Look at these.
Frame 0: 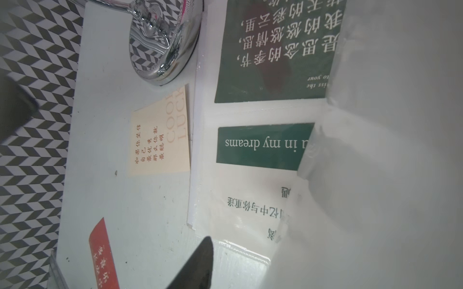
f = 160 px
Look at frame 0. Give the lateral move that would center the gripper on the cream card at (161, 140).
left 12.0 centimetres
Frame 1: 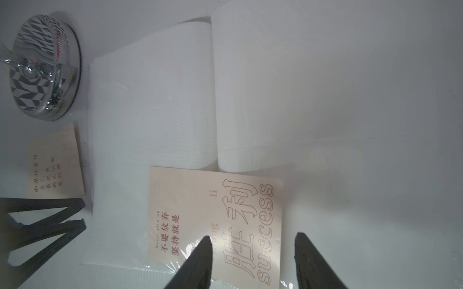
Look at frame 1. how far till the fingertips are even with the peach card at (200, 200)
about 7.0 centimetres
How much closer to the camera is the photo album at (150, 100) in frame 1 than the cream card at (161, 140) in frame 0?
4.2 centimetres
